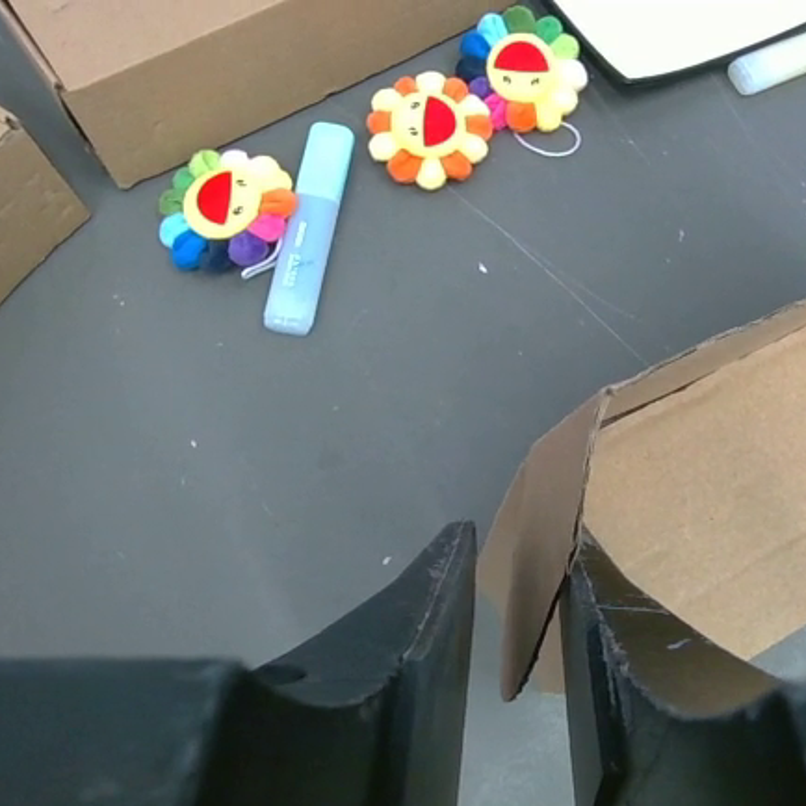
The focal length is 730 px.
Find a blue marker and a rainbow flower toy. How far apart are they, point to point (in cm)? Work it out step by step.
Blue marker: at (296, 288), depth ≈ 35.3 cm
Rainbow flower toy: at (229, 203), depth ≈ 35.7 cm
Gap across the image ≈ 5.6 cm
Depth gap = 35.7 - 35.3 = 0.4 cm
Total distance = √(gap across the image² + depth gap²) = √(5.6² + 0.4²) = 5.6 cm
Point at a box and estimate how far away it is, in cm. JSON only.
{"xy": [762, 474], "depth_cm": 16.5}
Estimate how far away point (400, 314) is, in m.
0.368
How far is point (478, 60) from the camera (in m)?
0.402
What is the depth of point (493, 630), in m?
0.326
